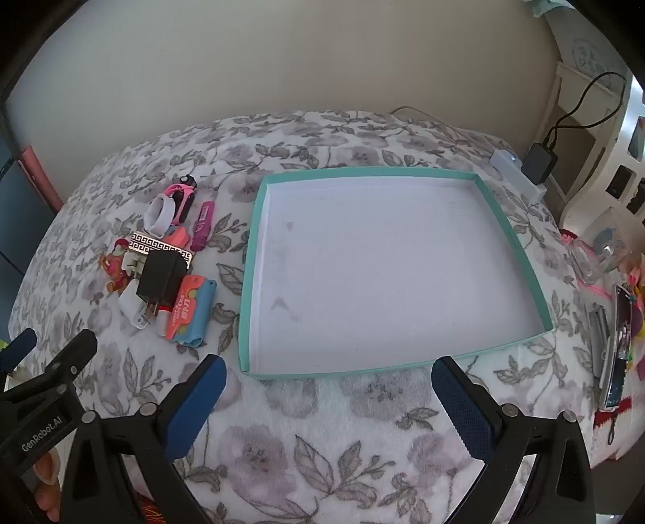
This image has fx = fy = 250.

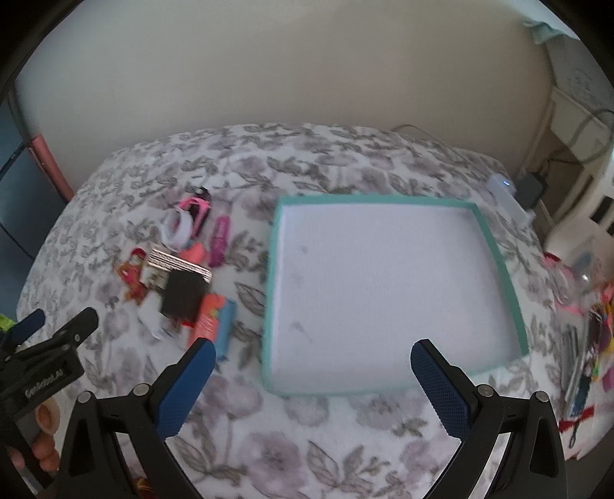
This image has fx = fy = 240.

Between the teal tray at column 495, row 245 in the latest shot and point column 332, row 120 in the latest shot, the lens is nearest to the teal tray at column 495, row 245 in the latest shot.
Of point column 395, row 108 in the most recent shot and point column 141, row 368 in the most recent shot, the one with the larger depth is point column 395, row 108 in the most recent shot.
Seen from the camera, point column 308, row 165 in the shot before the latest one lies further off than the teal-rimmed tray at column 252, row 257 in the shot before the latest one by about 10.5 centimeters.
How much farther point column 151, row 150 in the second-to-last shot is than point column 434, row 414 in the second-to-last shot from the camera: 28.0 centimeters.
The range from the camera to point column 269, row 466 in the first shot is 15.7 centimeters.
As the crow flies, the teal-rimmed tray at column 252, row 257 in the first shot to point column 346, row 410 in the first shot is 16.1 centimeters.
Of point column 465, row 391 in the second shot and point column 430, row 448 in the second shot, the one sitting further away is point column 430, row 448 in the second shot.
